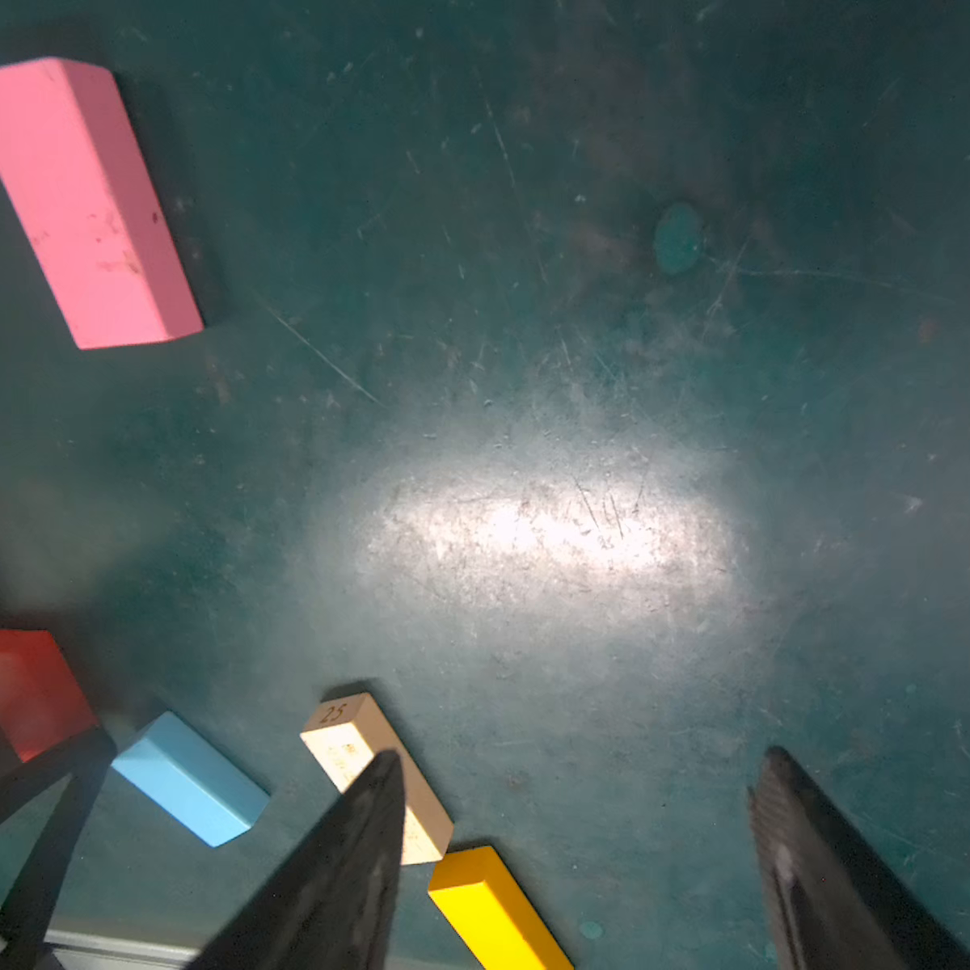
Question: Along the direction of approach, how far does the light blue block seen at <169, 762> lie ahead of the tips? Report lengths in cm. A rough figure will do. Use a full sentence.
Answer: The forward offset of the light blue block seen at <169, 762> from the gripper's fingertips along the approach axis is 9 centimetres.

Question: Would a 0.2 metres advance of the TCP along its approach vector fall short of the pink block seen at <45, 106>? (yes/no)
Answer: No

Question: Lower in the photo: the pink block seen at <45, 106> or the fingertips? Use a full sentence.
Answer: In the photo, the fingertips appear lower than the pink block seen at <45, 106>.

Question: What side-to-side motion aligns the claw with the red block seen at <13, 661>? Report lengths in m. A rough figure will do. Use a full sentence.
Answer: Measured left/right from the fingertips, the red block seen at <13, 661> sits 0.21 metres left.

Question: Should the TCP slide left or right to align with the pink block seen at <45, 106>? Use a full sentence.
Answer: The lateral correction needed for the pink block seen at <45, 106> is to the left.

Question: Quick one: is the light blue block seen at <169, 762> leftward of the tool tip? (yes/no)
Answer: Yes

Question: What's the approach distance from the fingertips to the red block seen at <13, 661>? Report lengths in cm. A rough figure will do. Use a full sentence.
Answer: The approach-axis offset between the TCP and the red block seen at <13, 661> is 9 centimetres.

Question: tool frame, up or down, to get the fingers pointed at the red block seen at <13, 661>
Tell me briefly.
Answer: You'd move down.

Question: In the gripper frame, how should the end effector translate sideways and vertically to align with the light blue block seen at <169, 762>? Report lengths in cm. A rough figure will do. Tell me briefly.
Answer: Go 16 centimetres left and 11 centimetres down.

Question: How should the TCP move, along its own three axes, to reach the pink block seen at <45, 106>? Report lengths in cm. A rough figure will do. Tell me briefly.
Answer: You'd move 12 centimetres left, 10 centimetres up and 9 centimetres forward.

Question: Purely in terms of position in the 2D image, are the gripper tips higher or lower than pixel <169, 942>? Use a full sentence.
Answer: The gripper tips are higher in the 2D image.

